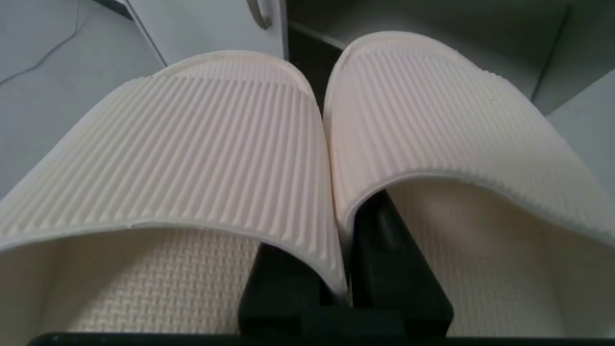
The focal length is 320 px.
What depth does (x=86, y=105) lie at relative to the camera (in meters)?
1.05

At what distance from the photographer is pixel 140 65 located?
40.69 inches
